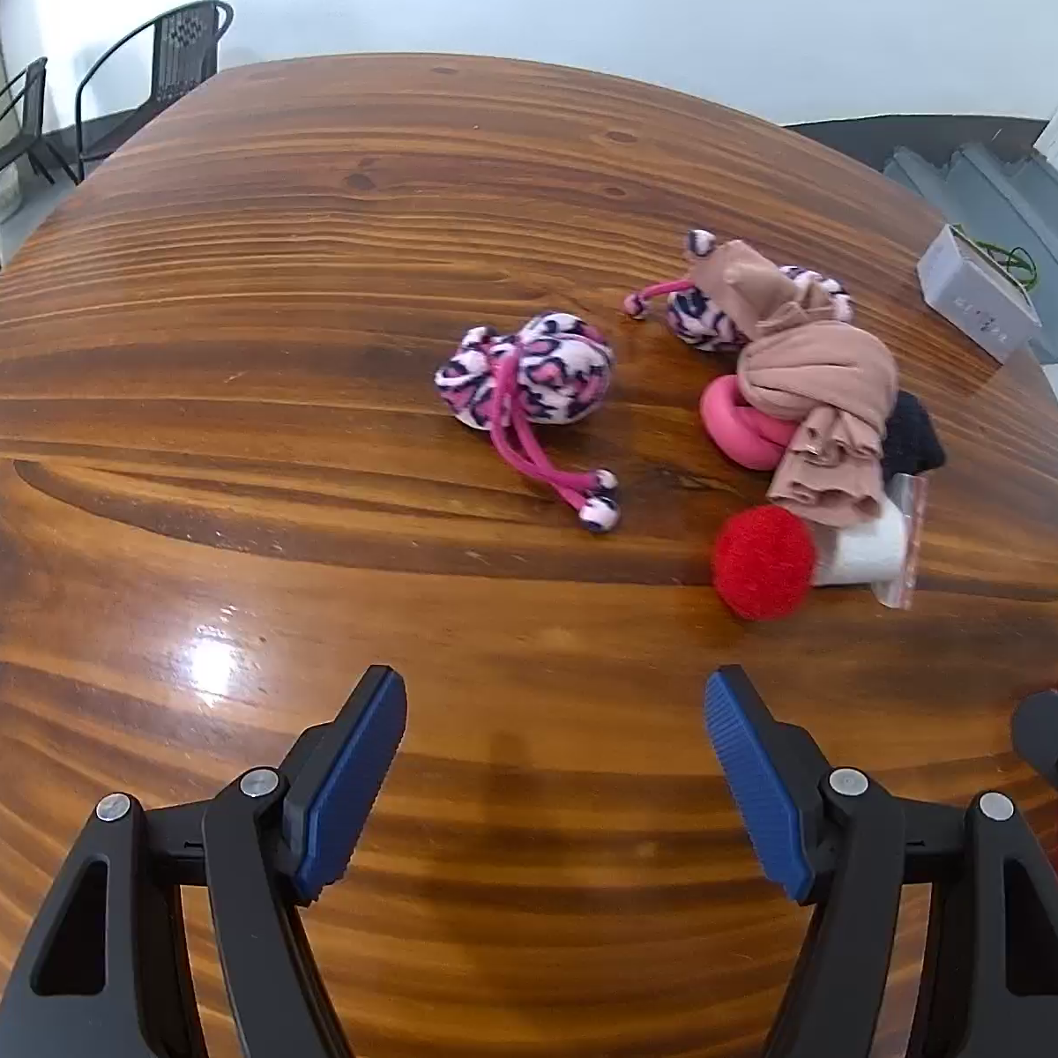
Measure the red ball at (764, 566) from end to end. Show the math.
True span ≈ 4.0 cm
Endpoints: (764, 505), (764, 619)
Span in pixels = 619 - 505 = 114 px
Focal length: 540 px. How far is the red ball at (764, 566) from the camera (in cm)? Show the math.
Depth = focal length * true span / span in pixels = 540 * 4.0 / 114 = 18.9 cm
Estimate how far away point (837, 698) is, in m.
0.19
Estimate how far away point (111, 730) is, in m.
0.14
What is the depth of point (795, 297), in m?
0.18
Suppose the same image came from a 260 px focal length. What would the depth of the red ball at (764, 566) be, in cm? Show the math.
Depth = focal length * true span / span in pixels = 260 * 4.0 / 114 = 9.1 cm
